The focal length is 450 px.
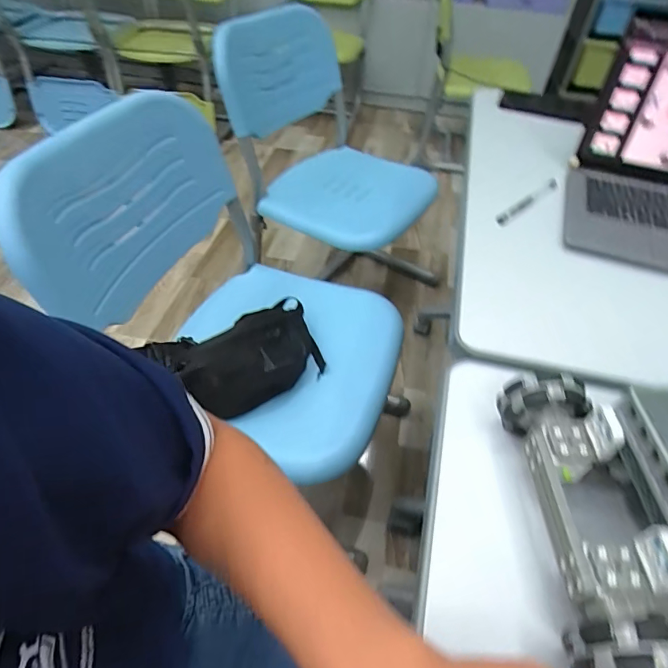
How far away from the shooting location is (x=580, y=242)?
0.499 meters

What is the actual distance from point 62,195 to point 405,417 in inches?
31.92

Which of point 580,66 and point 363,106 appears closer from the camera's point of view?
point 580,66

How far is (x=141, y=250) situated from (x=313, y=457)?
39.7 centimetres

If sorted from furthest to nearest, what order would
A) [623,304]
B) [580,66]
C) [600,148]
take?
[580,66], [600,148], [623,304]

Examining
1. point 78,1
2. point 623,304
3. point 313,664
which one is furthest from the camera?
point 78,1

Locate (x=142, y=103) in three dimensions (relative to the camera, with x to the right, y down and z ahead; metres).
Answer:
(-0.266, -0.321, 0.620)

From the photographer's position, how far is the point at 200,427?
293 millimetres

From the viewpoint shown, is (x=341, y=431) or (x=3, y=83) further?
(x=3, y=83)

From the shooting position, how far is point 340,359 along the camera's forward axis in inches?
29.77

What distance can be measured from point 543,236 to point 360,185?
2.099 ft

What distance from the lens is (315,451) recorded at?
2.131ft

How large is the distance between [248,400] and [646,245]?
541mm

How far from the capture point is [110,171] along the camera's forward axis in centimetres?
59.1

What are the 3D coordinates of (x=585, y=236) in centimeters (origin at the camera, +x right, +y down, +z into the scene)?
(28.2, -11.0, 50.0)

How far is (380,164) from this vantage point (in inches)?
43.83

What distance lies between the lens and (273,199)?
3.419ft

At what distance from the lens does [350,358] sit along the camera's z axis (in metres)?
0.755

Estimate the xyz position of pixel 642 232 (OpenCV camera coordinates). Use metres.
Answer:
(0.347, -0.114, 0.500)

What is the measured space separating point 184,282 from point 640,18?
118.9 centimetres

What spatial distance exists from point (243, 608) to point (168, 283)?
110.5 cm

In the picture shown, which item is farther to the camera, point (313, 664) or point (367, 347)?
point (367, 347)

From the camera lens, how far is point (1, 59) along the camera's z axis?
1.868m
